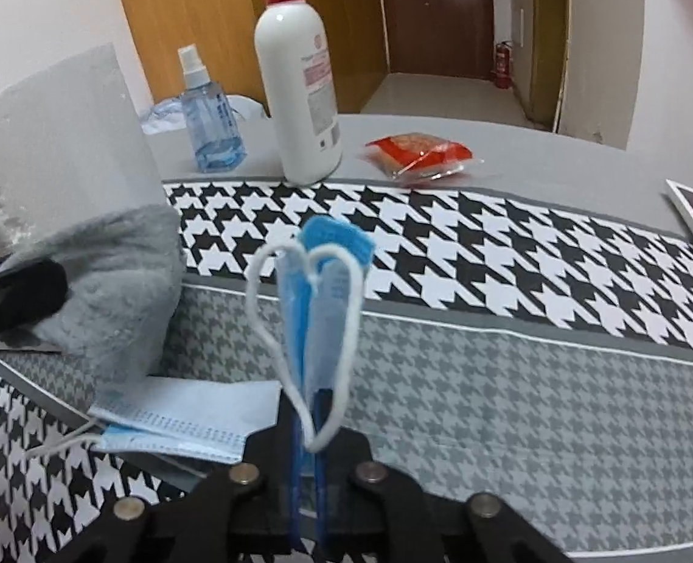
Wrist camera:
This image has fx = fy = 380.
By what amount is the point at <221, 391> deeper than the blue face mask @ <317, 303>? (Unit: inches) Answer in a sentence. The distance from the camera to the point at <221, 391> minus the distance to the blue face mask @ <317, 303> comes out to 2.6 inches.
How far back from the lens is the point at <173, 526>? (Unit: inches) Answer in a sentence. The photo places the point at <173, 526> at a depth of 2.3 inches.
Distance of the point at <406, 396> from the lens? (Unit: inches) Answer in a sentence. Looking through the camera, the point at <406, 396> is about 6.2 inches away.
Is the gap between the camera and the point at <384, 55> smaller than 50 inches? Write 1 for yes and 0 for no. 0
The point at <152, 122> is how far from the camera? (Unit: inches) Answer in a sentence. The depth of the point at <152, 122> is 49.9 inches.
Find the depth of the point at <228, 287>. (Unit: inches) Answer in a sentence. The point at <228, 287> sits 8.5 inches from the camera.
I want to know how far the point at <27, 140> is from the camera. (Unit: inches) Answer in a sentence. The distance from the camera to the point at <27, 140> comes out to 5.4 inches.
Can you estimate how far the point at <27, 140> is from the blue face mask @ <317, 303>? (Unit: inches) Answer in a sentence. Taking depth into account, the blue face mask @ <317, 303> and the point at <27, 140> are 7.5 inches apart.
